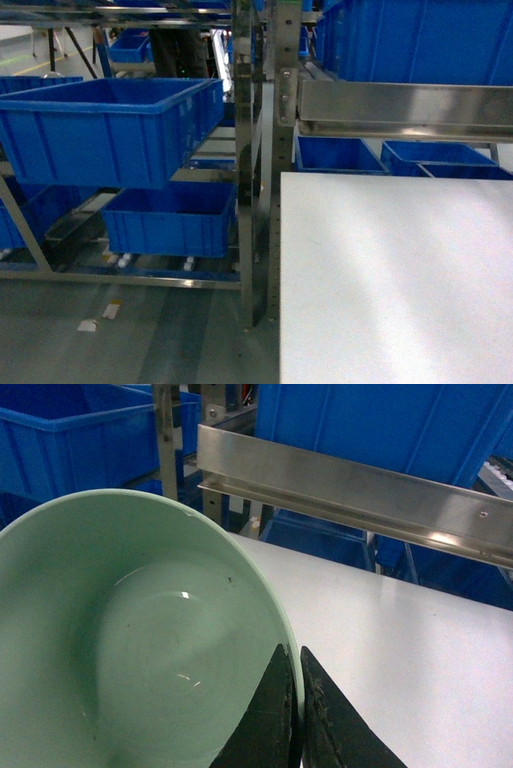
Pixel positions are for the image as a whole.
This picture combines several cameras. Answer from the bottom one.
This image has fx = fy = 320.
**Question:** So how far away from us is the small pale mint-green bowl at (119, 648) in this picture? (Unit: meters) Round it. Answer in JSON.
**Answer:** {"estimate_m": 0.14}

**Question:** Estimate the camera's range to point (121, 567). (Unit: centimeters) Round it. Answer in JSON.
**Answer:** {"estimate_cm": 13}

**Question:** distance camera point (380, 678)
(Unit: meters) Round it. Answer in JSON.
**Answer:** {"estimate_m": 0.43}

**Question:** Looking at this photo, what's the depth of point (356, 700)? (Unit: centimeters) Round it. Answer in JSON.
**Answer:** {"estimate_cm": 40}

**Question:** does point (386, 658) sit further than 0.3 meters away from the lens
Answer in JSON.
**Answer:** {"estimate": true}

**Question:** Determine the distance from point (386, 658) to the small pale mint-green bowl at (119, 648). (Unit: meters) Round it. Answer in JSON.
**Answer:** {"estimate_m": 0.40}

